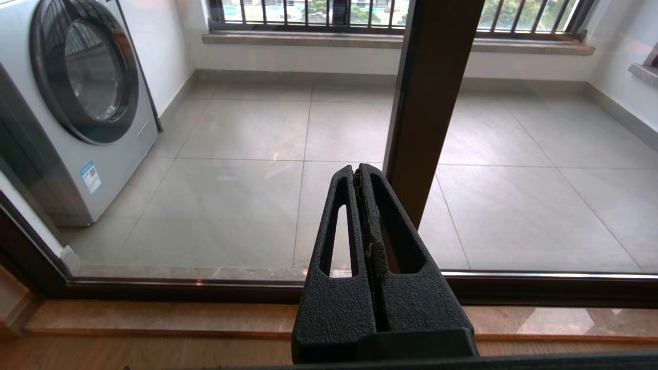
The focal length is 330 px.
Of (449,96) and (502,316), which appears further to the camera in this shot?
(502,316)

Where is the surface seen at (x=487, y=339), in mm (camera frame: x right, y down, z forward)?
(446, 424, 944)

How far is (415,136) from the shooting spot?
57.5 centimetres

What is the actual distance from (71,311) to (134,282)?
0.577ft

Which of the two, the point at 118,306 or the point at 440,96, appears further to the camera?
the point at 118,306

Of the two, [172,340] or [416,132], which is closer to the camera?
[416,132]

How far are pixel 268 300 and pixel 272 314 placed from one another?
0.040 metres

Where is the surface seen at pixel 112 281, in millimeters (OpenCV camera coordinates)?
(-632, 261, 950)

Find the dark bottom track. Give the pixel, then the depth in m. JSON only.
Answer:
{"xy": [153, 287], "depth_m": 0.935}

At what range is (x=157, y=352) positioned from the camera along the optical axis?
0.856 m

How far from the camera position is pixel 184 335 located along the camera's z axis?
88.3cm

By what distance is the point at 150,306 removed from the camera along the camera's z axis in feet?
3.063

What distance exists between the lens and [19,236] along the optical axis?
765 millimetres

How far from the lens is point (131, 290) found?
37.12 inches

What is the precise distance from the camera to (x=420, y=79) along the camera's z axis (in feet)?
1.671

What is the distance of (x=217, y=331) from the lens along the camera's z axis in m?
0.878

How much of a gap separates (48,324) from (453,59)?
1.166 meters

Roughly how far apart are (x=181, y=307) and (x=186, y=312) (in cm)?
2.8
